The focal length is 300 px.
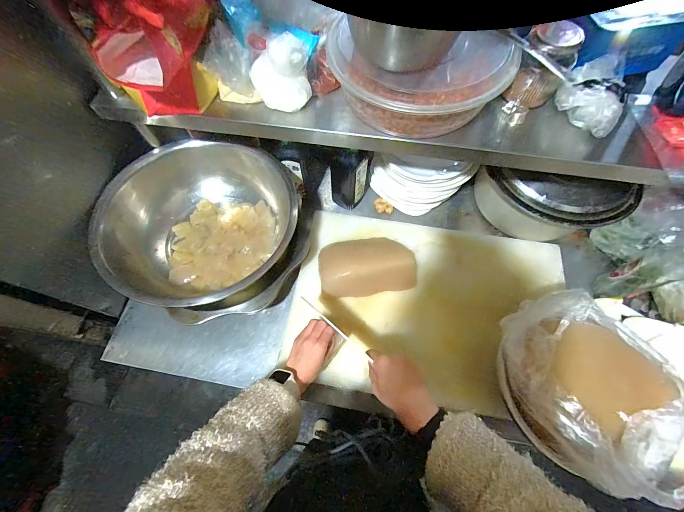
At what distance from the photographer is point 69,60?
46.5cm

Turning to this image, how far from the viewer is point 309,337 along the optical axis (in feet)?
1.79

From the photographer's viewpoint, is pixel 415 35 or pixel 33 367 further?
pixel 33 367

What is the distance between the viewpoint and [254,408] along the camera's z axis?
0.43 meters

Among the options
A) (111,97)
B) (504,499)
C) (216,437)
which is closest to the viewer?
(504,499)

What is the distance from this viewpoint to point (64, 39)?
1.474 feet

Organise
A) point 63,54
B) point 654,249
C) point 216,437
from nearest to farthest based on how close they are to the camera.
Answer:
point 216,437 → point 63,54 → point 654,249

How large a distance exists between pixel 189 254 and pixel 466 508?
2.053ft

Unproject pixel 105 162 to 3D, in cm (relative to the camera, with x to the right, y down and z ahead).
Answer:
(-44.3, -17.6, 56.5)

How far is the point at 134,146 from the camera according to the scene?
0.61 meters

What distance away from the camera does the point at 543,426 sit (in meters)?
0.46

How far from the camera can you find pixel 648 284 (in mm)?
602

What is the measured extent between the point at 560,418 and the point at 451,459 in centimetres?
20.6

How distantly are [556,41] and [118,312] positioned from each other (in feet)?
3.08

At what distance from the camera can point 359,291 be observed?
25.02 inches

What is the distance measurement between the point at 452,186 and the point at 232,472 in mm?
639

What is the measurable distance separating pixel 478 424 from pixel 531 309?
26.1 cm

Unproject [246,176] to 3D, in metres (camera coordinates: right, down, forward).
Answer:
(-0.226, -0.188, 0.710)

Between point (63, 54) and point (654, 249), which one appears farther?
point (654, 249)

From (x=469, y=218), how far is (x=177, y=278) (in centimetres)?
70.0

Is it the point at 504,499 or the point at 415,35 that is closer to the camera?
the point at 504,499

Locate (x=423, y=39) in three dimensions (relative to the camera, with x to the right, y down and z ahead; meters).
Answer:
(0.113, -0.299, 0.414)

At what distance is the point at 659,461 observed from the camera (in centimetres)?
44.5
